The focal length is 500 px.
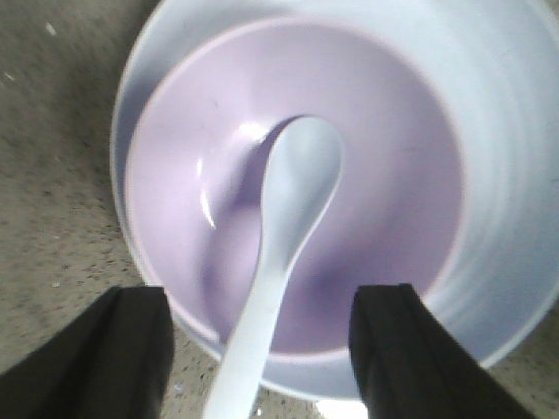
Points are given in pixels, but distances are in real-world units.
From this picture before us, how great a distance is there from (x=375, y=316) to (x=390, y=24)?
19.4 centimetres

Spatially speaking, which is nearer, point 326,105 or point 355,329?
point 355,329

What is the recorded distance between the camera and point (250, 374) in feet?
0.606

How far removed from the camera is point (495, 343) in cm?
23.1

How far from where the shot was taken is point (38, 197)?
0.797 ft

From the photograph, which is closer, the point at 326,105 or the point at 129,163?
the point at 129,163

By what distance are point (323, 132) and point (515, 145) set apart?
3.98 inches

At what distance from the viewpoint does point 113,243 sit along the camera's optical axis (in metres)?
0.247

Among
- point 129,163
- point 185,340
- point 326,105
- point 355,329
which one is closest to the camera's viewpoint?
point 355,329

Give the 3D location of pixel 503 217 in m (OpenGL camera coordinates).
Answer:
(0.112, -0.004, -0.258)

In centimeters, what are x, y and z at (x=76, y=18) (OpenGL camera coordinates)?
(-10.0, 9.5, -24.3)

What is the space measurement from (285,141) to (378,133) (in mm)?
43

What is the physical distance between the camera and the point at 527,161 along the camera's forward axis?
0.840 feet

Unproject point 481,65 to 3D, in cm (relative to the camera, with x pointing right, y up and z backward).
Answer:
(10.2, 7.3, -25.9)

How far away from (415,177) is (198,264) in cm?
10.0

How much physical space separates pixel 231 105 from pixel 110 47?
0.230 feet

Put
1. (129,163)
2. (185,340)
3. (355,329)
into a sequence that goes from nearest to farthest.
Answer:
(355,329) → (129,163) → (185,340)

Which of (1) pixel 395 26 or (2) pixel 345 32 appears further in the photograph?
(1) pixel 395 26

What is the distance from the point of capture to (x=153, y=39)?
0.222 m

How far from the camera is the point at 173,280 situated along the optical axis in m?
0.199

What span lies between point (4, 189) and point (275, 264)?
0.142 metres

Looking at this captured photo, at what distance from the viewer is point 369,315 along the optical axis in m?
0.106

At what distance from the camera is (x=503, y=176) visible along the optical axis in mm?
260
